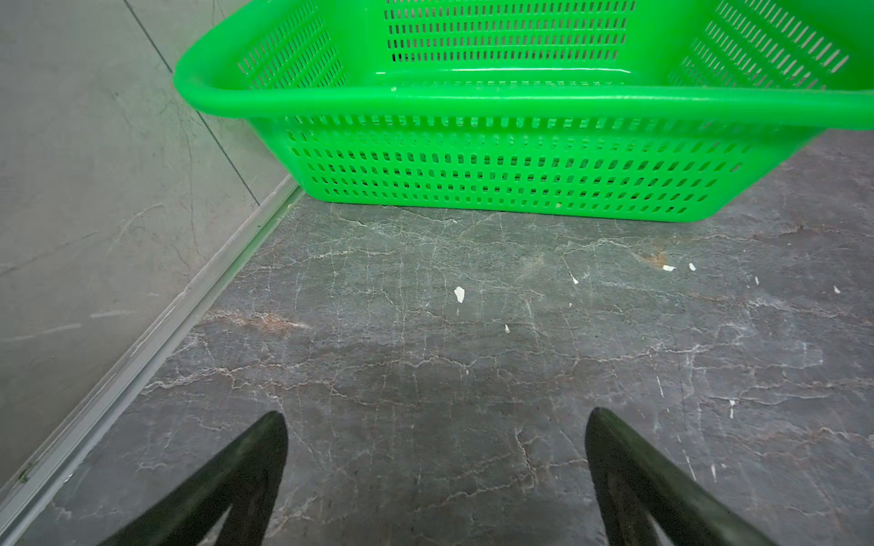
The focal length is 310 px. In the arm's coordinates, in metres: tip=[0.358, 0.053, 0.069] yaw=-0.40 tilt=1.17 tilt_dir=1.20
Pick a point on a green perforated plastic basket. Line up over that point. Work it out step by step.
Green perforated plastic basket: pixel (520, 101)
Going straight down, the gripper lands at: (443, 467)
Offset right in the picture: about 0.040 m
Offset up in the picture: about 0.104 m
Picture right, in the arm's axes = (cos(yaw), sin(yaw)) = (cos(-0.40), sin(-0.40)) = (0.921, -0.389)
Picture up, in the arm's axes = (-sin(yaw), cos(yaw)) = (0.389, 0.921)
Move = offset right * picture right + offset up * picture up = 0.040 * (0.921, -0.389) + 0.104 * (0.389, 0.921) = (0.077, 0.080) m
Goal = tip + move = (0.358, 0.053) + (0.077, 0.080) = (0.435, 0.133) m
Length of the move = sqrt(0.077^2 + 0.080^2) = 0.111 m
Already lined up (within 0.02 m)? 0.111 >= 0.02, so no
